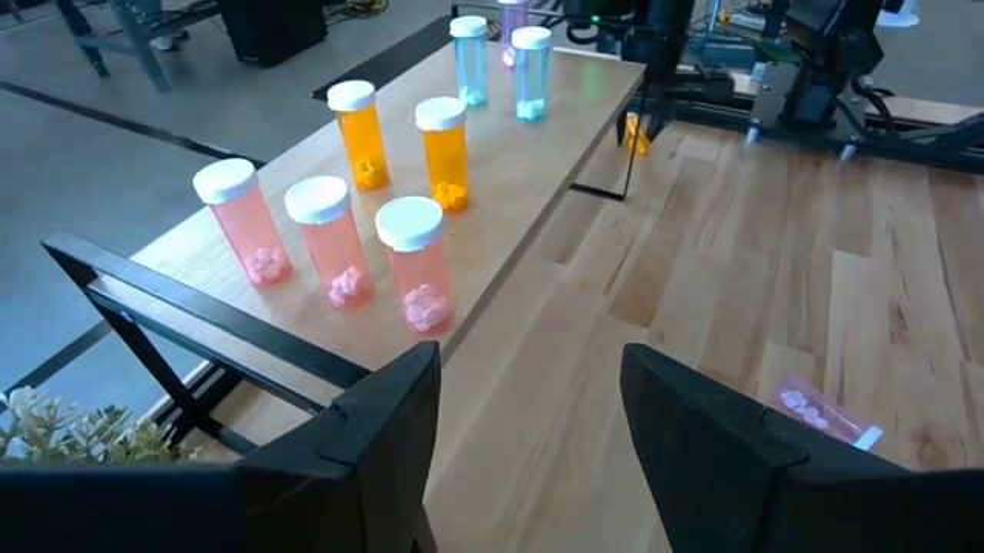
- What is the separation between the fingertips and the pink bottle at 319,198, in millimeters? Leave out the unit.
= 139
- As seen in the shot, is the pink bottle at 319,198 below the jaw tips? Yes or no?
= no
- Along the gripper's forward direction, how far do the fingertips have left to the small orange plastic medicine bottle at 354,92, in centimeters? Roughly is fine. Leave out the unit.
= 20
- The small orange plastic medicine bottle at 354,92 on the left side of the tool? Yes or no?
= yes
